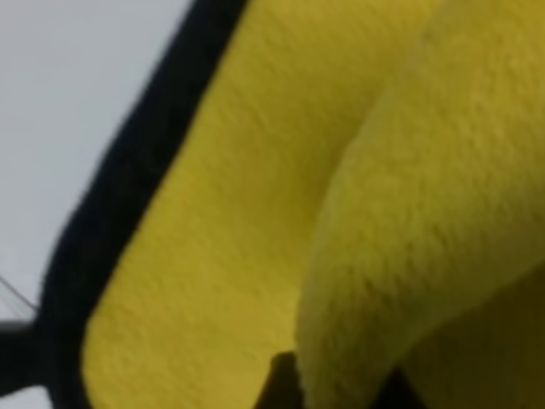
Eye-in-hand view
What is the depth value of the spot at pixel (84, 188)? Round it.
approx. 18 centimetres
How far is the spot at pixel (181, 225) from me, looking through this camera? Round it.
approx. 16 centimetres
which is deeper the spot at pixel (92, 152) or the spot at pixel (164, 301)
the spot at pixel (92, 152)
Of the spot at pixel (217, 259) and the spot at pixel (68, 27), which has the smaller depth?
the spot at pixel (217, 259)
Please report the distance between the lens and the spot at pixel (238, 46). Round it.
approx. 16 centimetres
